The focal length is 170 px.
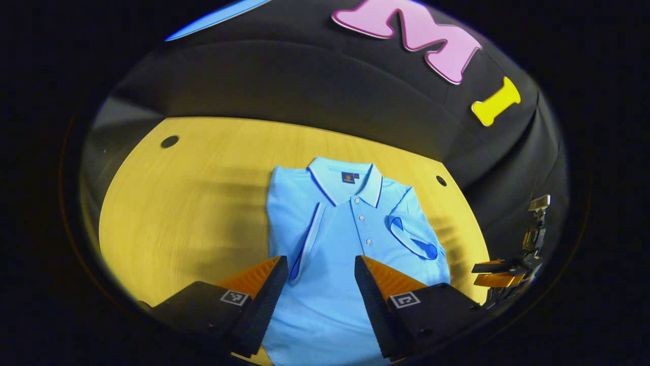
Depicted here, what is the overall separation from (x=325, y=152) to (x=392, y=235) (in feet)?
0.836

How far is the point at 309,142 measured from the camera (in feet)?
1.274

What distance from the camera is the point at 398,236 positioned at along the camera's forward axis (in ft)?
0.881

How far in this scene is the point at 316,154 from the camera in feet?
1.204

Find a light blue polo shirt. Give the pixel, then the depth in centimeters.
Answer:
(345, 244), 23.5 centimeters

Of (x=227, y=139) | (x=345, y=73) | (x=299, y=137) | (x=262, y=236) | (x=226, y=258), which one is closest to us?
(x=226, y=258)

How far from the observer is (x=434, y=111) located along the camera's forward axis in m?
0.316

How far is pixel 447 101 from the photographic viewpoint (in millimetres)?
275

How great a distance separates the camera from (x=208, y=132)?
12.39 inches

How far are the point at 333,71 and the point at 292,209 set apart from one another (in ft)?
1.001

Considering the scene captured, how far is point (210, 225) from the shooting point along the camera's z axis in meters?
0.194

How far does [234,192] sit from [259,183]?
0.166ft

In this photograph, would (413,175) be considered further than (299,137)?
Yes

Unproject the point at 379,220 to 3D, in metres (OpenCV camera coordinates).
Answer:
(0.105, 0.073, 0.288)

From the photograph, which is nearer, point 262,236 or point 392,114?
point 262,236

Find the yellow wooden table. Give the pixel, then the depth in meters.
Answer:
(193, 203), 0.205 meters

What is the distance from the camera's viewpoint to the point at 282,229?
0.218 metres

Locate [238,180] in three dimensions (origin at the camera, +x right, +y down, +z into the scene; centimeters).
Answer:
(-15.3, -1.1, 26.4)

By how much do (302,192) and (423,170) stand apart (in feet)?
1.466
